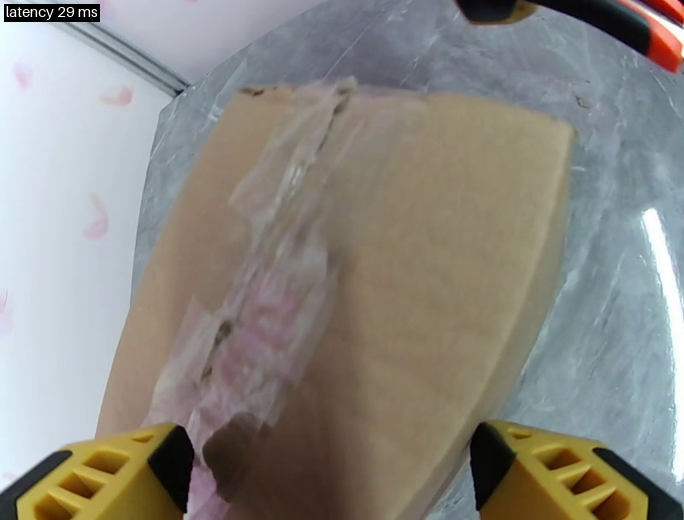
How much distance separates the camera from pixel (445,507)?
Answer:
191 mm
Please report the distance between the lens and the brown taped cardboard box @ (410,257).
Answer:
84 mm
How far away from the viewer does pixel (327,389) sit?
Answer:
85 mm
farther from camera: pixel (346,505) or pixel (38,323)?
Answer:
Pixel (38,323)
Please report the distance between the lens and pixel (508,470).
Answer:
68 mm
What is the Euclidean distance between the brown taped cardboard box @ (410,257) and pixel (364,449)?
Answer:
47 mm
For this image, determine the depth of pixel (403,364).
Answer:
78 mm
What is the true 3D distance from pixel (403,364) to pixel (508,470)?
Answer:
39 mm
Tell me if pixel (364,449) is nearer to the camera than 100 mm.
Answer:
Yep
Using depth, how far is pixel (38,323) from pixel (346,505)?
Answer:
428 mm
